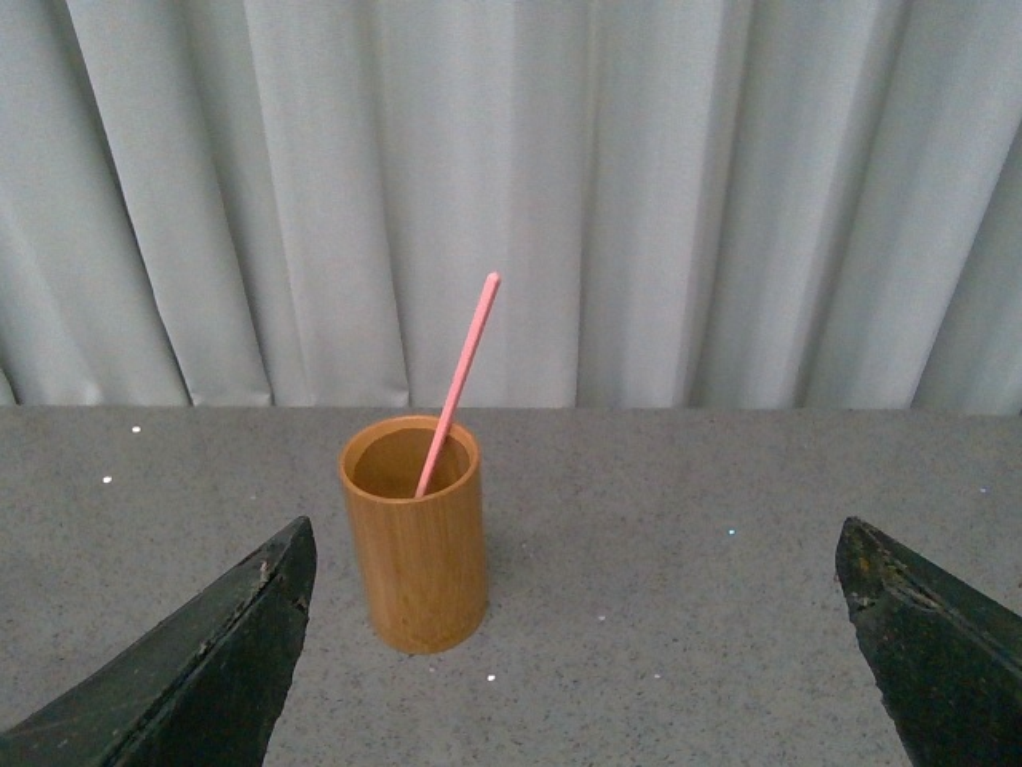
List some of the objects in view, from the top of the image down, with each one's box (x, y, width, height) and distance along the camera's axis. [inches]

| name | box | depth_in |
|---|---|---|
| white curtain | [0, 0, 1022, 414] | 23.4 |
| pink straw | [415, 272, 86, 227] | 14.8 |
| brown cup | [339, 415, 148, 239] | 14.1 |

